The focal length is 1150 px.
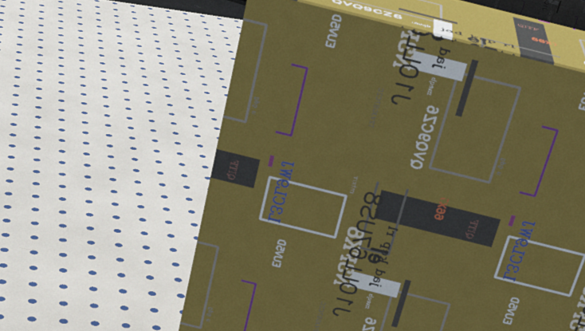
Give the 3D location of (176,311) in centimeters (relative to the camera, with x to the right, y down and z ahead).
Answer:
(-7.4, 9.3, 73.1)

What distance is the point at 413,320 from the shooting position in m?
0.473

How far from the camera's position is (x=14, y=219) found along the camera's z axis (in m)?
0.788

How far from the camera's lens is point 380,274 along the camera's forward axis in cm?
46.6

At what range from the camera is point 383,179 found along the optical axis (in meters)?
0.448

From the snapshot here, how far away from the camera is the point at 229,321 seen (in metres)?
0.484

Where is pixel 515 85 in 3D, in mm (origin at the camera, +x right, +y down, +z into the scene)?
(83, -30, 426)

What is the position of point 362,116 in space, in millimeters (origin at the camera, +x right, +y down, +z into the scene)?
(27, -19, 438)

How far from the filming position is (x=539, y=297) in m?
0.462

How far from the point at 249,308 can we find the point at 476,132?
12.2 cm

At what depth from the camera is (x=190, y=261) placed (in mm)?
788

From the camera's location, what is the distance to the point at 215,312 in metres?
0.483

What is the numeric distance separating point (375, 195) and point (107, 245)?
1.216 ft

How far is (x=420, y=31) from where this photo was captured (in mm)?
422
